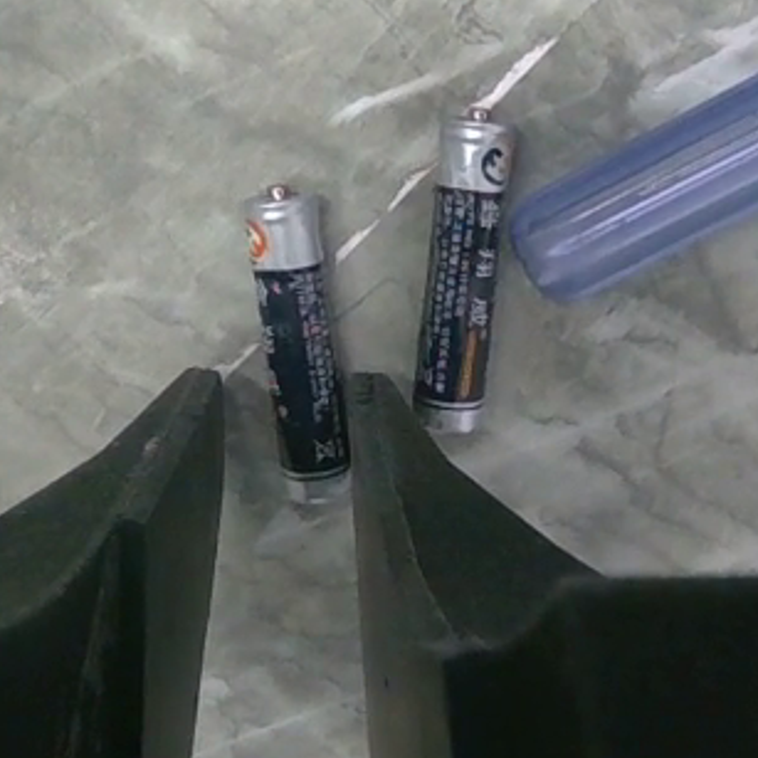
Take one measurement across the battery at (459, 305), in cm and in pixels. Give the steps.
Real size ≈ 4.3 cm
Opposite edges: (446, 430), (480, 108)
Size in the image = √((480 − 446)² + (430 − 108)²) = 324 px
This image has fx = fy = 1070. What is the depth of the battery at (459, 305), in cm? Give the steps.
Distance = focal length × real size / size in the image = 1070 × 4.3 / 324 = 14.2 cm
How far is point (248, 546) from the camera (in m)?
0.16
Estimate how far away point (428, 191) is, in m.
0.15
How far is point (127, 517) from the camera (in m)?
0.09
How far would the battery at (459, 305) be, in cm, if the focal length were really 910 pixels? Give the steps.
Distance = focal length × real size / size in the image = 910 × 4.3 / 324 = 12.1 cm
